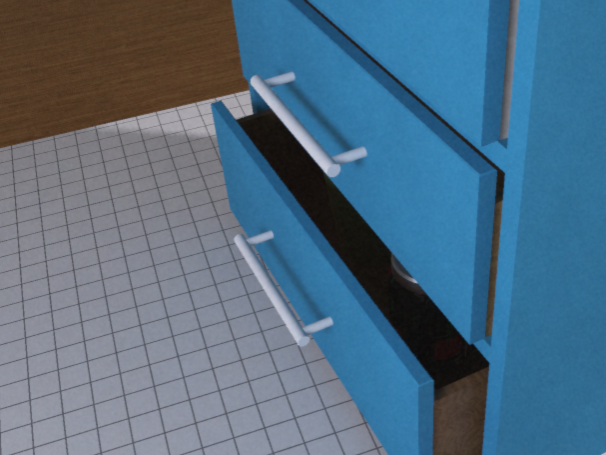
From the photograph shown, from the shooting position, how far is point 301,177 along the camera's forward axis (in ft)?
3.110

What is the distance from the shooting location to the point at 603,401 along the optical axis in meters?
0.624

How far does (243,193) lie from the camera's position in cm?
85.4

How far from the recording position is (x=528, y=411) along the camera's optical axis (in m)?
0.583

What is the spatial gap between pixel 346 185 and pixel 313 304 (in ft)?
0.409

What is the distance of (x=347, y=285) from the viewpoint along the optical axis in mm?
630

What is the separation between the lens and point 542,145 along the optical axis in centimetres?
43.0

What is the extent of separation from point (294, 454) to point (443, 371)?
148mm

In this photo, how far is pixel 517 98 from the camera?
1.372 feet

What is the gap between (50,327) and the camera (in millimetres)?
850

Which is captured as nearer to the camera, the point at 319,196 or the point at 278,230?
the point at 278,230

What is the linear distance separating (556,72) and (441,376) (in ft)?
1.268

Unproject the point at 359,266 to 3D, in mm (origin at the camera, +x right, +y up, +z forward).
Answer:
(59, -40, 849)

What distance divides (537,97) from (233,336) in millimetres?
480

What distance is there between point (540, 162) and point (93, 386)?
1.669 feet

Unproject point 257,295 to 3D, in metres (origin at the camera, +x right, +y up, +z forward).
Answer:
(-0.047, -0.070, 0.857)

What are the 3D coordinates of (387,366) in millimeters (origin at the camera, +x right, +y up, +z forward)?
(61, -101, 597)

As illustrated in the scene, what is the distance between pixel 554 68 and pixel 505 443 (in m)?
0.305

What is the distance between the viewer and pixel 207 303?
2.806 feet
